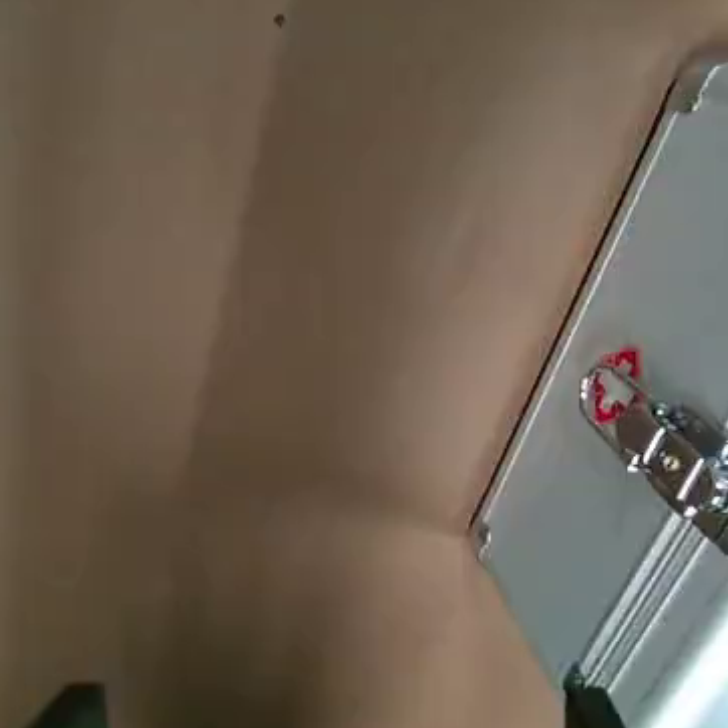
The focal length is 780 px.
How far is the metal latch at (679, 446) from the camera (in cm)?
26.9
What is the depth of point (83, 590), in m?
0.359
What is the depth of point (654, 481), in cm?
28.3
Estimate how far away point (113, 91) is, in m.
0.251
